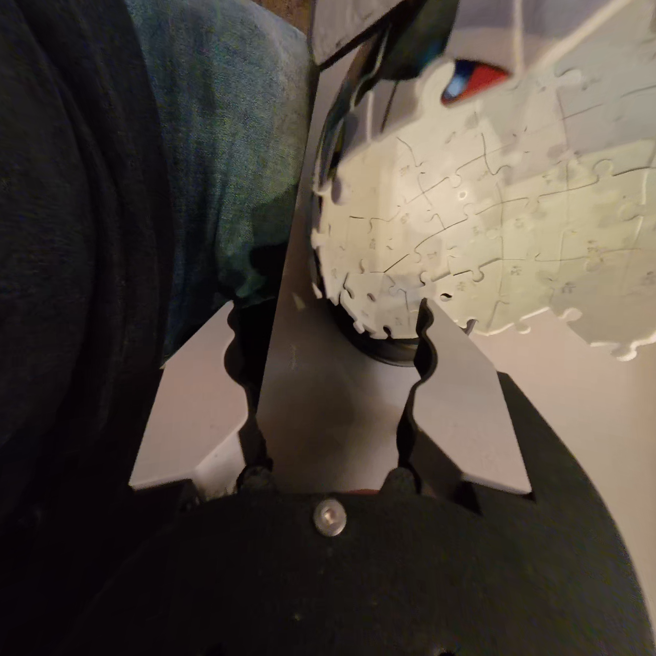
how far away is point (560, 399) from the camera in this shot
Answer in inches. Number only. 6.4
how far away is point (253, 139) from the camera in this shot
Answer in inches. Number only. 6.8
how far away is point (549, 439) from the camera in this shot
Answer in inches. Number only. 2.7
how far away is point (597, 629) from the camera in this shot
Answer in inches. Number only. 1.6
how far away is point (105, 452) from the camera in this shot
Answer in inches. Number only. 2.5
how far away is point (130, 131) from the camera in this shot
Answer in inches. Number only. 5.2
